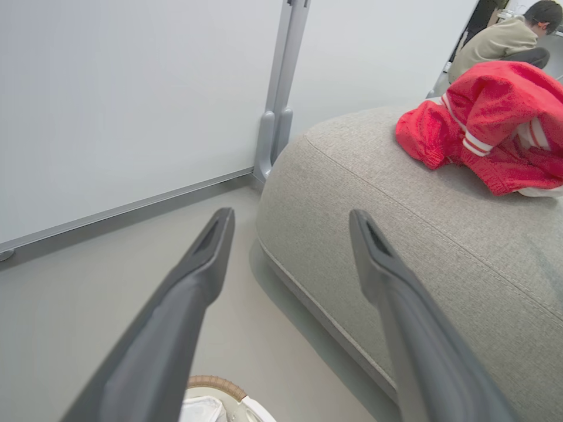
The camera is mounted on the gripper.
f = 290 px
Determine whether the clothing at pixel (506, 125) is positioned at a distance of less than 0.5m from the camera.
Yes.
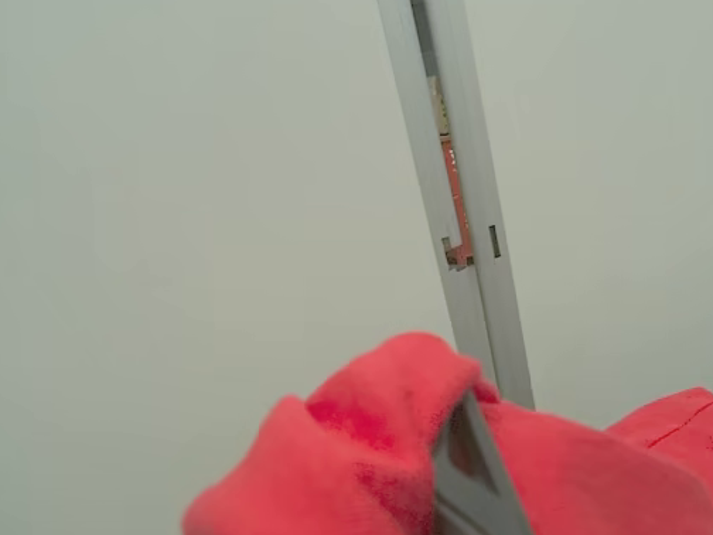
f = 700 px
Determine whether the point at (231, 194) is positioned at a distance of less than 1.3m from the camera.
Yes.
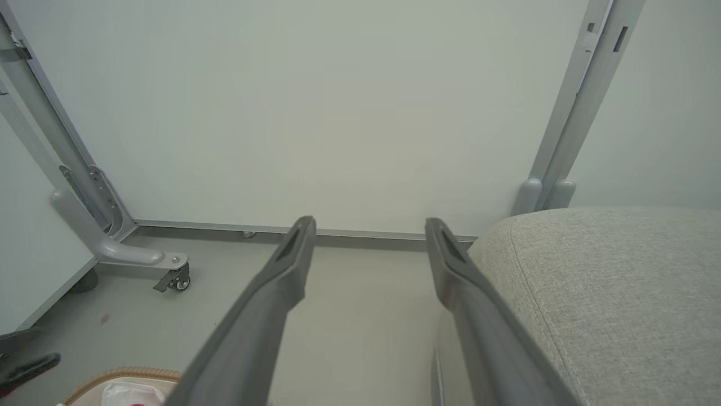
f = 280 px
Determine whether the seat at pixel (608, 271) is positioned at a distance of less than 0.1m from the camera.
No.
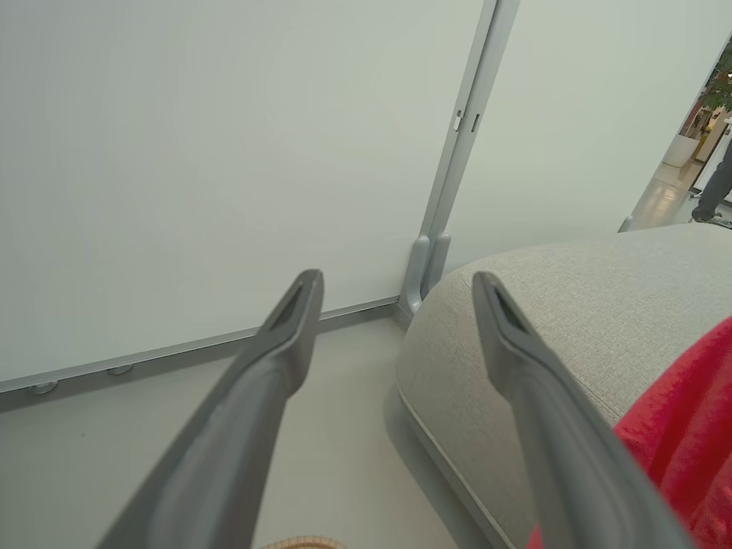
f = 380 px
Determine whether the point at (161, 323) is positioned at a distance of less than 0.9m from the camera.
Yes.
